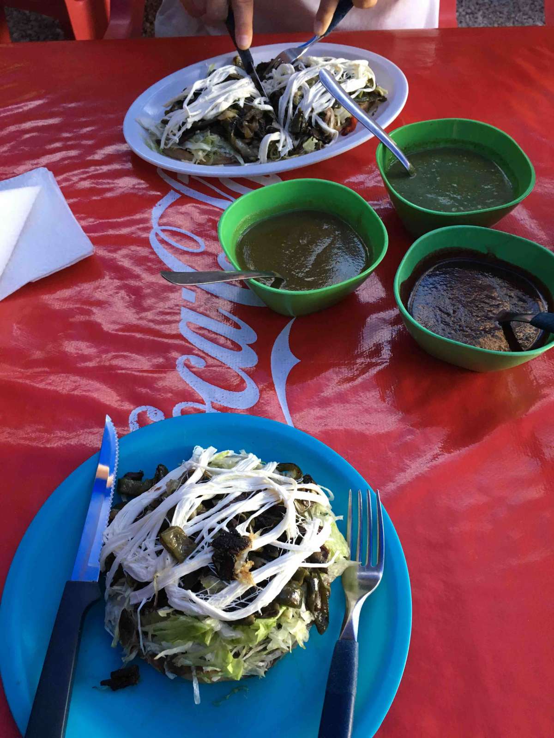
If you stretched a string from the green plastic bowl at (304, 201) straight to the shredded white cheese at (205, 524), how long would it be (centimetres)? Leave out the unit. 28.9
Give me the depth of the green plastic bowl at (304, 201). I need it in centimetres. Leave out the unit. 56.6
What's the depth of the shredded white cheese at (205, 524) in this frame (centimetres)? Leave out the unit. 39.1
Looking at this photo, would you say point (305, 560) is nearer to the camera than point (464, 490)? yes
Tell me the distance between the camera and point (153, 587). I need it in centimetres. Leave out the unit. 38.2
Is point (338, 576) in excess of 20 centimetres from the lens? yes
Estimate the distance that separates point (464, 490) and point (153, 587). I need it in centimetres. Leave out the unit. 21.0
